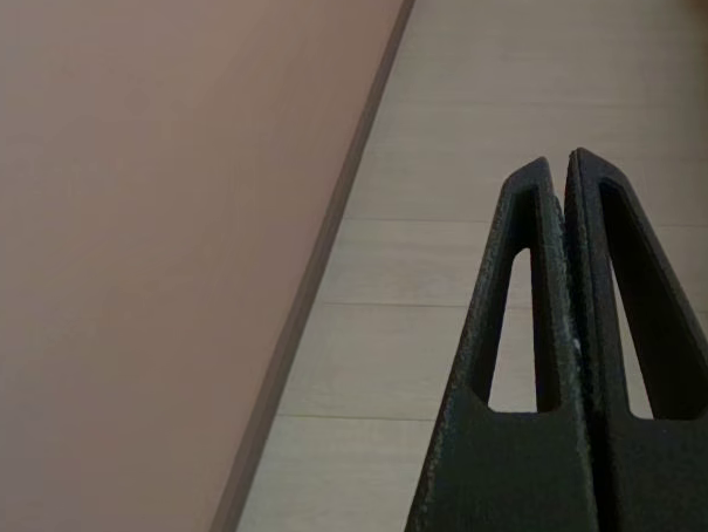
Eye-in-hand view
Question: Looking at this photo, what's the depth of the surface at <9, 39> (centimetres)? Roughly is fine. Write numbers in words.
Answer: fifty centimetres

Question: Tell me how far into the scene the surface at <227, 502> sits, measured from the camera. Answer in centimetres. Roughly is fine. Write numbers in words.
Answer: eighty-six centimetres

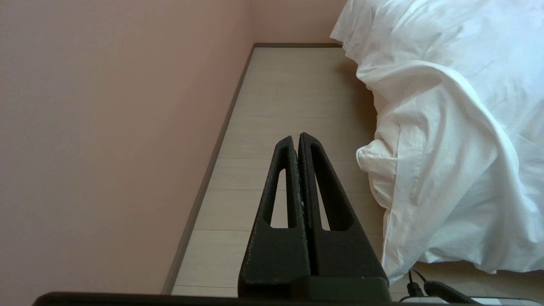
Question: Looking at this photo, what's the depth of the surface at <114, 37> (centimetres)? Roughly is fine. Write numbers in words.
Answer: fifty-one centimetres

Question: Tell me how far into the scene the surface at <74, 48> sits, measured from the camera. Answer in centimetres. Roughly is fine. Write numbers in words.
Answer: forty-one centimetres

